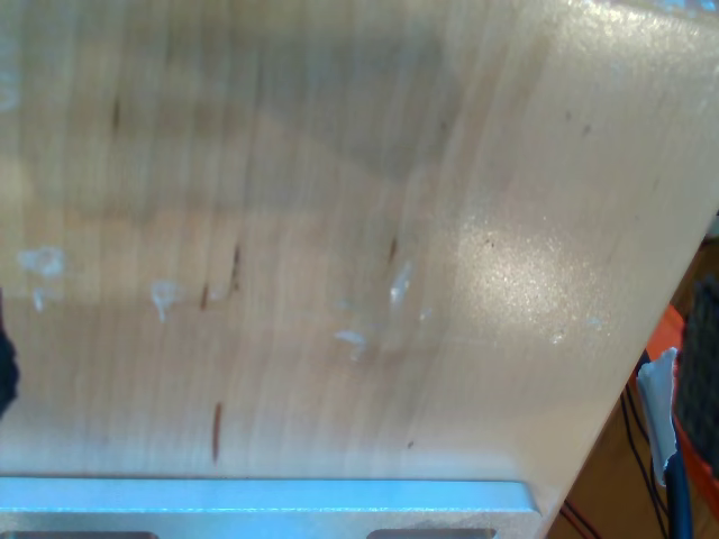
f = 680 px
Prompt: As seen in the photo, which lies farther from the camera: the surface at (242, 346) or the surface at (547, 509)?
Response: The surface at (547, 509).

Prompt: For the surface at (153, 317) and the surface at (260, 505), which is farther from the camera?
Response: The surface at (260, 505).

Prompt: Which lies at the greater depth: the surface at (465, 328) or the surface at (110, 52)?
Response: The surface at (465, 328).

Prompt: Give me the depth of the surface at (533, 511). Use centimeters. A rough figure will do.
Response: 16 centimetres.

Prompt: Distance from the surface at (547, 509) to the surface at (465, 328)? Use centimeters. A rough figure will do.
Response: 6 centimetres.

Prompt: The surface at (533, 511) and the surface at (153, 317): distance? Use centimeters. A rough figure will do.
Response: 10 centimetres.

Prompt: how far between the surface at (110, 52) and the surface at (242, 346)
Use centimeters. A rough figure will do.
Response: 6 centimetres.

